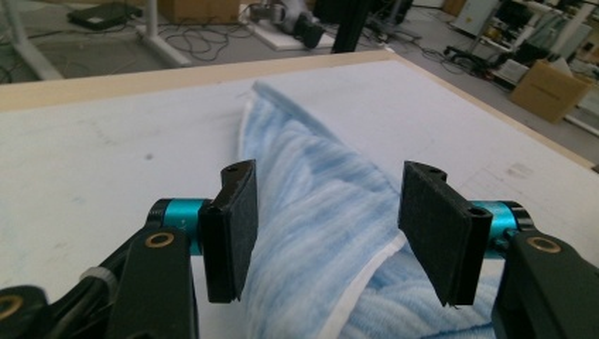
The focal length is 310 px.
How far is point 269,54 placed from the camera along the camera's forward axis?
2125mm

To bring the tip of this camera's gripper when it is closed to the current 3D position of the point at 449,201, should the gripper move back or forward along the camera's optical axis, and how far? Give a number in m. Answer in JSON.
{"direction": "back", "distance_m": 0.037}

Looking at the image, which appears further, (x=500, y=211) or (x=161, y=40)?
(x=161, y=40)

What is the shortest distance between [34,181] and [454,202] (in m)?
0.25

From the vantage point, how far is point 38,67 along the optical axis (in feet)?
4.15

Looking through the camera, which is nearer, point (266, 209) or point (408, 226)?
point (408, 226)

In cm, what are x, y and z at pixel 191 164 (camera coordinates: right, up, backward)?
(-8.8, 0.4, -25.0)

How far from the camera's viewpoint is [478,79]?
2942 mm

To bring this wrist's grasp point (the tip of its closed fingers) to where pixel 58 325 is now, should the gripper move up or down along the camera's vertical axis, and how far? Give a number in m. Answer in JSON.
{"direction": "down", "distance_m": 0.020}

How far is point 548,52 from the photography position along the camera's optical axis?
2779 mm

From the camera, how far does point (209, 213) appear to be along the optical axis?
0.231ft

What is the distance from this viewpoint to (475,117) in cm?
48.4

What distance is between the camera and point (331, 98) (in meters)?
0.40

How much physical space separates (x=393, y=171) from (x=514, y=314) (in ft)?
0.84

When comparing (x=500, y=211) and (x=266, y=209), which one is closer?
(x=500, y=211)

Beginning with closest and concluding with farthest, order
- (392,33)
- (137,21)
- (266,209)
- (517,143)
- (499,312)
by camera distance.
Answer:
(499,312)
(266,209)
(517,143)
(137,21)
(392,33)

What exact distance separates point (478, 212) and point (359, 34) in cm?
147.8

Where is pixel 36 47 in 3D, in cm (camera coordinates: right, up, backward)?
(-125.4, 58.2, -144.8)

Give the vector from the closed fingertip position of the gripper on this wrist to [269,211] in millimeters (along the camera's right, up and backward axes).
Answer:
(-29, -20, -86)

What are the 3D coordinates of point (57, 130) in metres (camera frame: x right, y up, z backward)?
(-0.191, 0.031, -0.240)

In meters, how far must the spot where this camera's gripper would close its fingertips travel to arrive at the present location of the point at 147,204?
0.15

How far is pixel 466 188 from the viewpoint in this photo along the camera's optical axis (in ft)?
1.07

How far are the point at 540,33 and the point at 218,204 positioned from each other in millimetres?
3913

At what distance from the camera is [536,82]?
248.6 cm

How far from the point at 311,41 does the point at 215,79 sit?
2145mm

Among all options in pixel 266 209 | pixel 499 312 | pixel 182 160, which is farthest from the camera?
pixel 182 160

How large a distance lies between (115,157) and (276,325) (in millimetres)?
180
